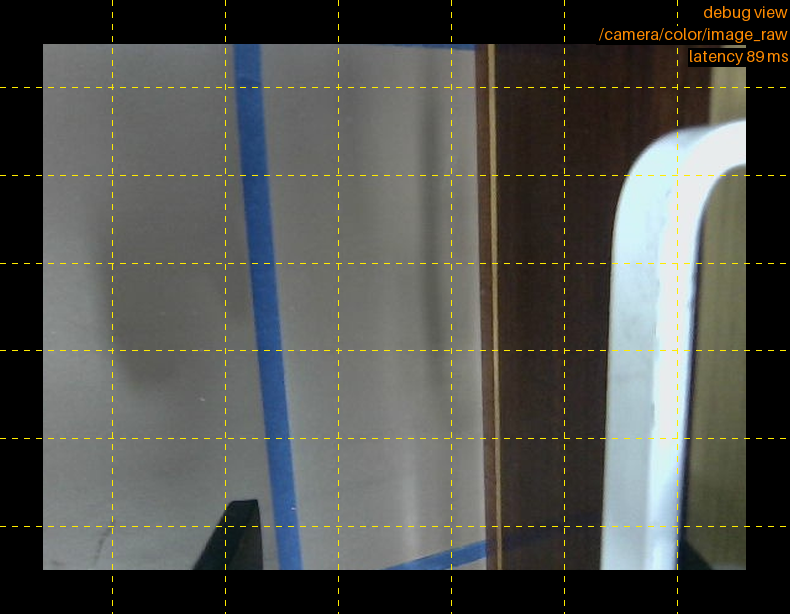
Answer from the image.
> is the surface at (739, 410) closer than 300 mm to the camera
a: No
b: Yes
b: Yes
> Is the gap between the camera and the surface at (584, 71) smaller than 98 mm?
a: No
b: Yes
a: No
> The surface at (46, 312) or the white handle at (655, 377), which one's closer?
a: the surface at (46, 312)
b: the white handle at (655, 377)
b: the white handle at (655, 377)
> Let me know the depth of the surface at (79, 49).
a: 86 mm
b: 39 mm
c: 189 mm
c: 189 mm
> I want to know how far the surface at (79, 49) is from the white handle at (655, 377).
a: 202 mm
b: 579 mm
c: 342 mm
a: 202 mm
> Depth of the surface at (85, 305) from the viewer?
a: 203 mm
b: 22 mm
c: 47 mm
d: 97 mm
a: 203 mm
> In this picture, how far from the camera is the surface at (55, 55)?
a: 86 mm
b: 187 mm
b: 187 mm
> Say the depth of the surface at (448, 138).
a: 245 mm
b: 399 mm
a: 245 mm
